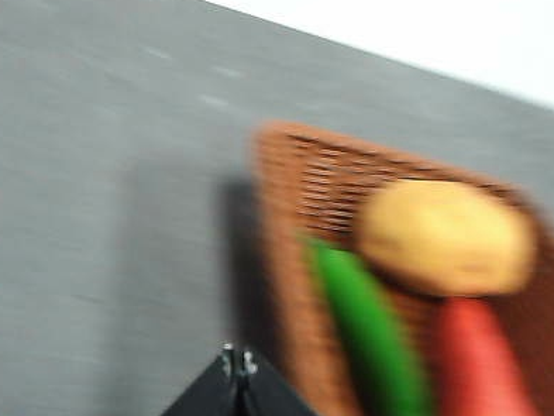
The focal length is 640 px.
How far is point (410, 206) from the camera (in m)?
0.348
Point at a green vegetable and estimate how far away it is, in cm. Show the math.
Position in the image: (389, 375)
Opposite edges: (352, 367), (409, 347)
Span in pixels = sqrt((409 - 352)**2 + (367 - 347)**2) = 60 px
Actual span ~ 2.7 cm
Depth = focal length * actual span / span in pixels = 640 * 2.7 / 60 = 28.8 cm
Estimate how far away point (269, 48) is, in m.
0.666
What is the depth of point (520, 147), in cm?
68.6
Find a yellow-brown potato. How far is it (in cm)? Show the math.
Position in the image: (451, 241)
Opposite edges: (445, 182), (445, 295)
Span in pixels = 295 - 182 = 113 px
Actual span ~ 6.3 cm
Depth = focal length * actual span / span in pixels = 640 * 6.3 / 113 = 35.7 cm
